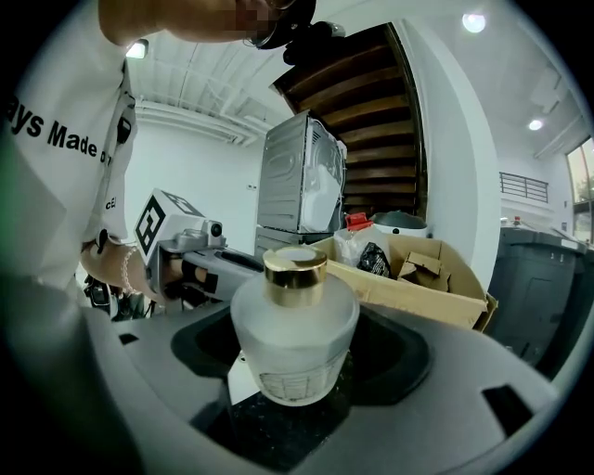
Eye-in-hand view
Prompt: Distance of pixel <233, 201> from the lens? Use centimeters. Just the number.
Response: 231.9

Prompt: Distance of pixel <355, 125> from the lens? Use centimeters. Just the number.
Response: 127.3

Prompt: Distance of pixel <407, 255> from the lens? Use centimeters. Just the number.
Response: 60.9

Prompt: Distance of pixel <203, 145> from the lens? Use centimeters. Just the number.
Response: 176.4

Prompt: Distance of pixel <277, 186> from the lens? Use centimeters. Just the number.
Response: 94.0

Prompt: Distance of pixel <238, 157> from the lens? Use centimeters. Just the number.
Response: 222.2

